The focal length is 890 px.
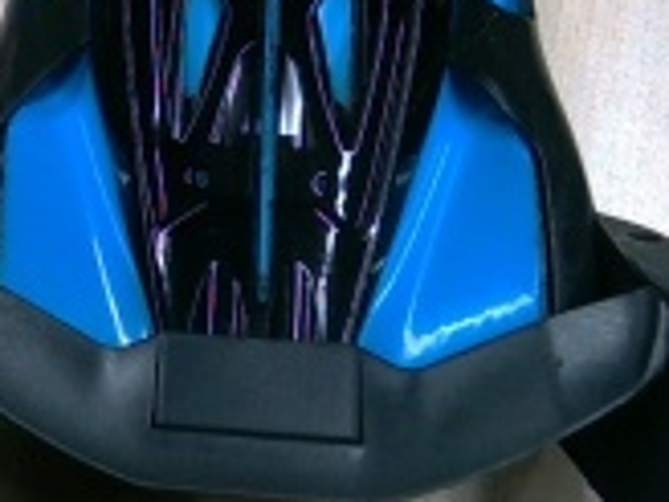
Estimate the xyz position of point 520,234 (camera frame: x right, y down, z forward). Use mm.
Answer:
(15, -2, 80)

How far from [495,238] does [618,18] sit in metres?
0.075

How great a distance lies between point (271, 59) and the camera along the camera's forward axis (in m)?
0.079

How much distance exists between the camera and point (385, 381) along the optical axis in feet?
0.226

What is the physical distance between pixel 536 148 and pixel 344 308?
2.4cm

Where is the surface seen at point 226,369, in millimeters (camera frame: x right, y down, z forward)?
(-8, 9, 66)

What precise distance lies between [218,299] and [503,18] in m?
0.041

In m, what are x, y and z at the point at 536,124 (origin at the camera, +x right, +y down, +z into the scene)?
(0.018, -0.012, 0.085)

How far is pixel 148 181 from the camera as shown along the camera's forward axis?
2.98 inches

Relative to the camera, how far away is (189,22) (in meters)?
0.081

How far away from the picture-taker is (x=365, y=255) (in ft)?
0.249

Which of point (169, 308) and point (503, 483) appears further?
point (503, 483)

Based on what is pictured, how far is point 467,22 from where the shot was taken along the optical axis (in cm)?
8.7

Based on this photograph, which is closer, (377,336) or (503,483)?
(377,336)

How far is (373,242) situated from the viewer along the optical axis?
0.251 ft

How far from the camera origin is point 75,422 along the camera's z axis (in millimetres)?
64

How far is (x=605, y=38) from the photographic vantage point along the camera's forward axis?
138mm

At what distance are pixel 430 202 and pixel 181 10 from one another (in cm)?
2.9

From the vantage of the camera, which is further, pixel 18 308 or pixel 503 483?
pixel 503 483
